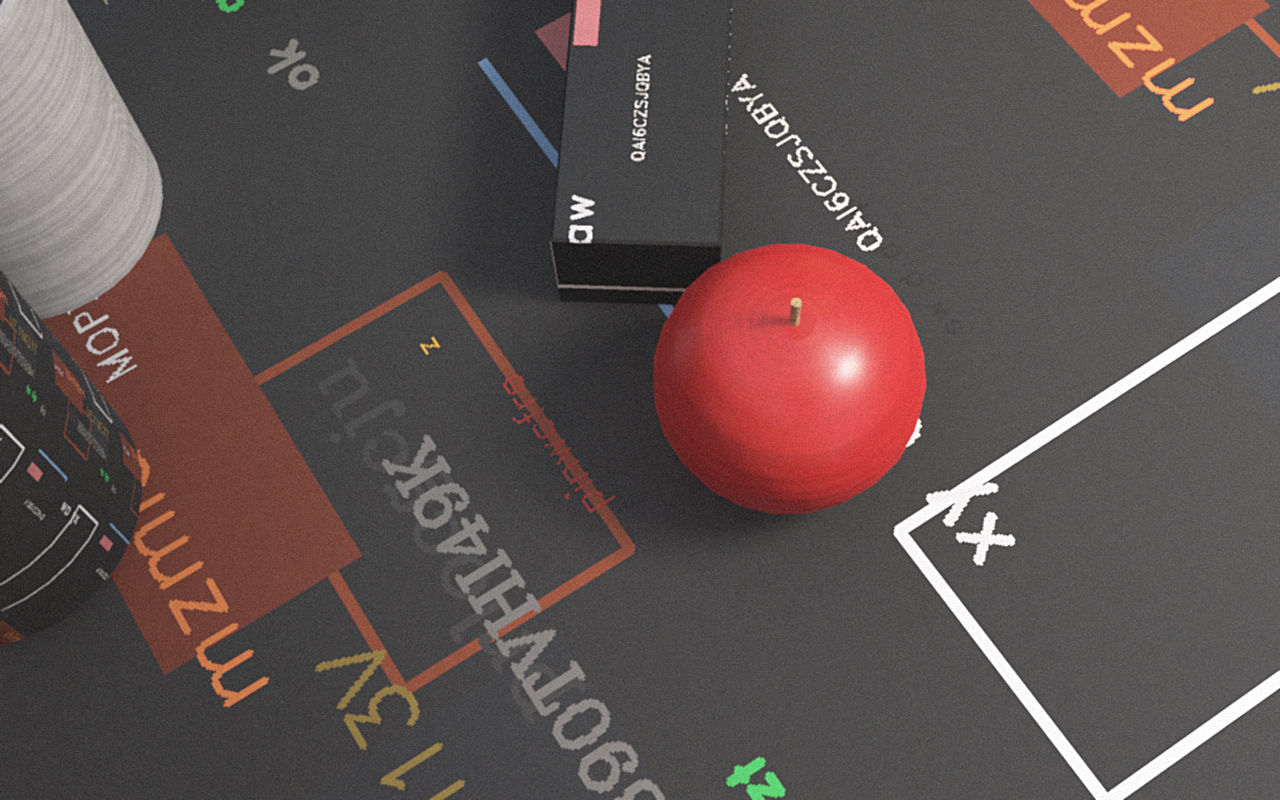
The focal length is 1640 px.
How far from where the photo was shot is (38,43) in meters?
0.409

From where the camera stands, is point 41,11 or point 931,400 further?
point 931,400

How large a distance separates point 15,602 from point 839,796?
21.5cm

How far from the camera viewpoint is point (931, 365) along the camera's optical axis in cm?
46.7

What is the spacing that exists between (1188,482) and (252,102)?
0.990 ft

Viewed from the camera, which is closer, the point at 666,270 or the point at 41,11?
the point at 41,11

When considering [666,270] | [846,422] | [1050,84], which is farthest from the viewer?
[1050,84]

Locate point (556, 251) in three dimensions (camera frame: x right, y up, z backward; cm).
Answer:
(-2.3, 4.1, -45.2)

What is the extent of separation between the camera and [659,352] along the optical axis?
0.423m

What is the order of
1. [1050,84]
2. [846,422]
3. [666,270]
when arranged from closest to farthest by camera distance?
[846,422]
[666,270]
[1050,84]

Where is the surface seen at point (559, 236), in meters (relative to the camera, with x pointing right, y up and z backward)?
(-0.022, 0.045, -0.447)

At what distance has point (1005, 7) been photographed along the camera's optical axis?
51.7 cm

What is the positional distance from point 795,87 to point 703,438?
0.149 m

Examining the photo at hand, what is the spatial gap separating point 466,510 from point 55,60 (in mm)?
159

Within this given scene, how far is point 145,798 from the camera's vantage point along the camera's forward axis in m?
0.424

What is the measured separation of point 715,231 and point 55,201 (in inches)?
7.04

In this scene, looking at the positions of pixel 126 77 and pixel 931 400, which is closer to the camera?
pixel 931 400

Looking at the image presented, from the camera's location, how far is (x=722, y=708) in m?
0.428

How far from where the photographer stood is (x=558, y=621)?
44.0 cm

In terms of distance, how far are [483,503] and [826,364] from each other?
11.2 centimetres

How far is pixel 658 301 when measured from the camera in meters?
0.476

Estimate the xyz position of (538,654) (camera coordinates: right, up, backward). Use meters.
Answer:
(-0.027, -0.068, -0.436)

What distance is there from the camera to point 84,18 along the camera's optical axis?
529 mm
